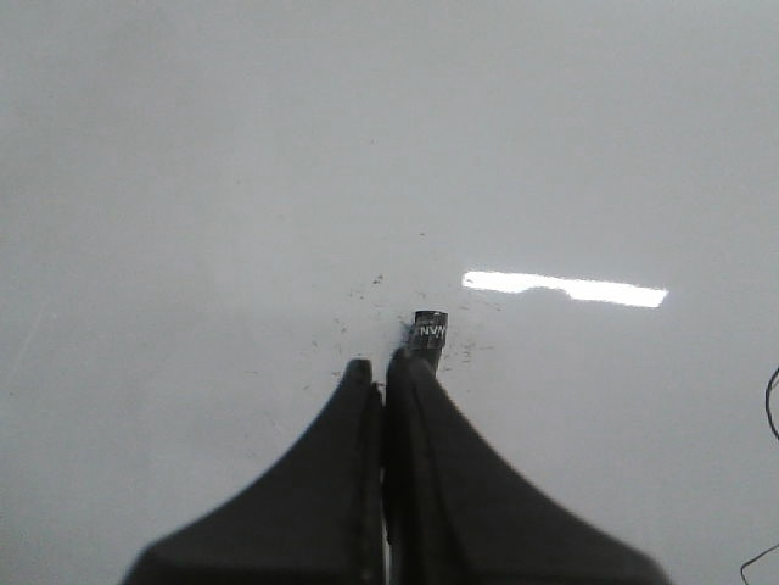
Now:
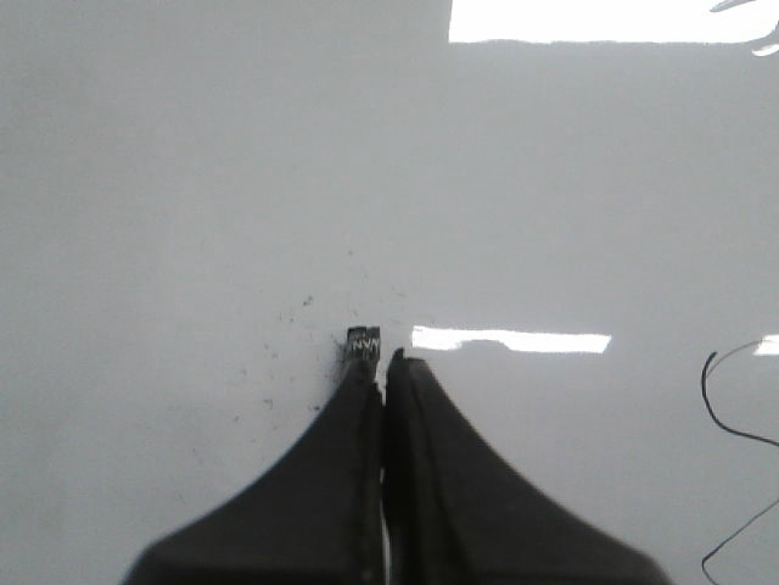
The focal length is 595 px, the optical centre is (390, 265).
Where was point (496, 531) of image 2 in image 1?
on the gripper
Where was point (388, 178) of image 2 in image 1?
[467, 163]
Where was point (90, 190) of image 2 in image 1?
[178, 156]
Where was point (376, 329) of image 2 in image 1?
[444, 316]
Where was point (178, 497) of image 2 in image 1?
[249, 452]
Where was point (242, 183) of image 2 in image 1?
[322, 159]
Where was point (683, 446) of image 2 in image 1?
[739, 455]
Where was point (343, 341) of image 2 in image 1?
[410, 323]
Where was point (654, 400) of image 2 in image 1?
[715, 408]
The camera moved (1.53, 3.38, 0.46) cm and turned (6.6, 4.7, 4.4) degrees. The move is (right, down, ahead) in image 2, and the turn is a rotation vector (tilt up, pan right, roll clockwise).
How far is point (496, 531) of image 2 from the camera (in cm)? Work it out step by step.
In image 1: it moves with the camera, so can't triangulate
Depth by eye ≈ 6.4 cm
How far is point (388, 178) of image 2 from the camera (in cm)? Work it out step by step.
In image 1: (467, 163)
Lens distortion: small
Without the rotation = (467, 163) rotated by (-6.6, -4.7, -4.4) degrees = (412, 229)
Parallax in y = 229 − 178 = 51 px
Pixels from centre = 229 − 265 = -36 px
Depth = (focal length × move down − pixels from centre × move ahead) / parallax = (595 × 3.38 − (-36) × 0.46) / 51 = (2011.1 − (-16.56)) / 51 = 2027.66 / 51 = 39.8 cm
